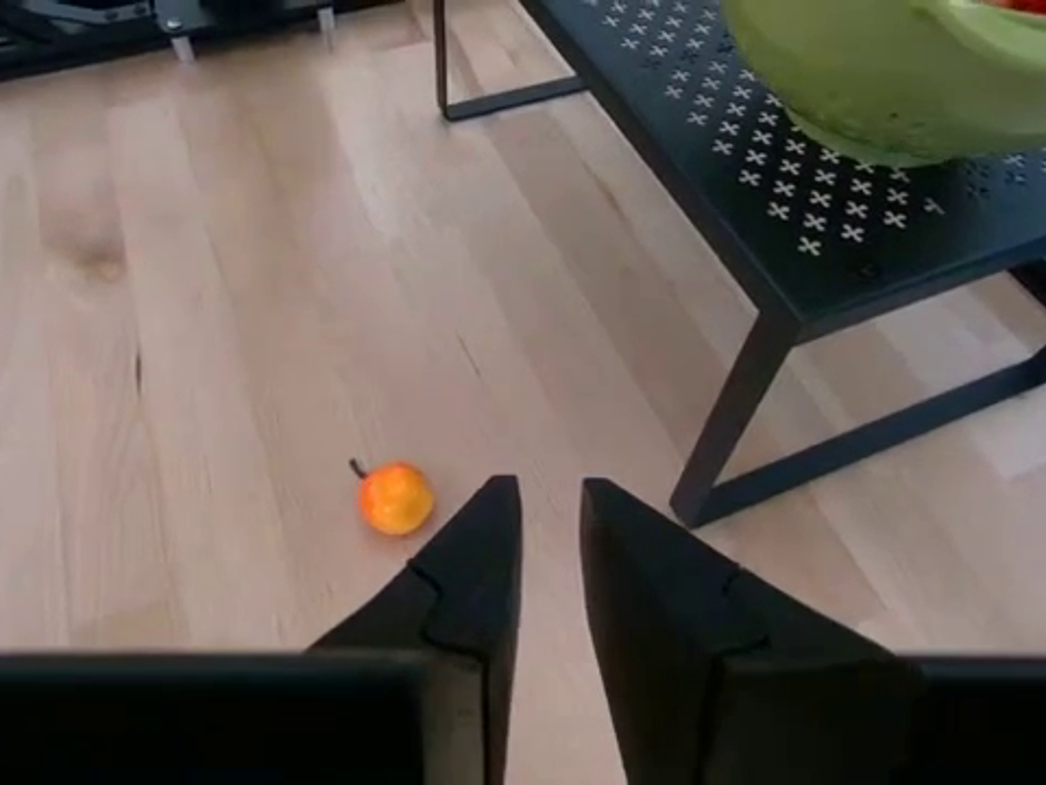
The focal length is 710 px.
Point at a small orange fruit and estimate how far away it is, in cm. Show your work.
Location: (397, 498)
Opposite edges: (387, 465), (404, 533)
Span in pixels = √((404 − 387)² + (533 − 465)²) = 70 px
Physical span ≈ 3.0 cm
Depth = focal length × physical span ÷ span in pixels = 710 × 3.0 ÷ 70 = 30.4 cm
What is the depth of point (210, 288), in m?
0.397
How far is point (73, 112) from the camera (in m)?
0.479
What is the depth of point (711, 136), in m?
0.237
